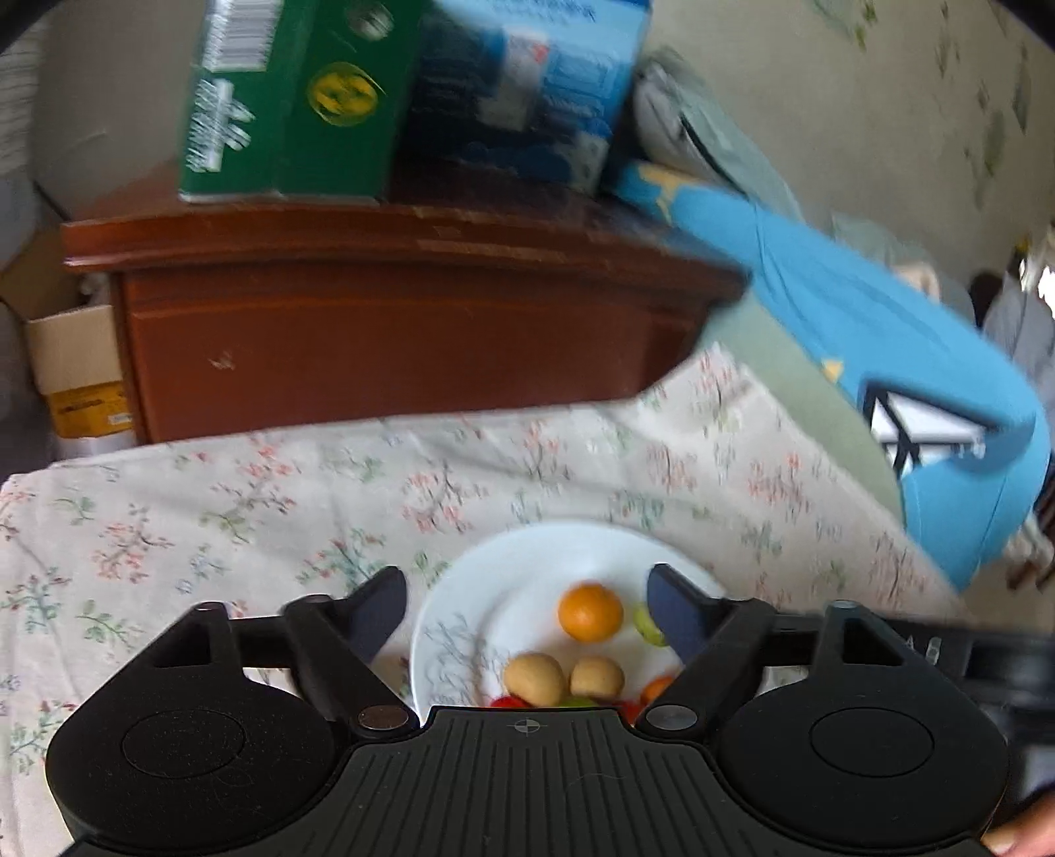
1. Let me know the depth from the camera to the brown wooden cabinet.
Approximately 28.9 cm
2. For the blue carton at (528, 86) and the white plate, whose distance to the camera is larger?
The blue carton
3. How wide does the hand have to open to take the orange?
Approximately 3.4 cm
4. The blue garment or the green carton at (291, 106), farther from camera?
The blue garment
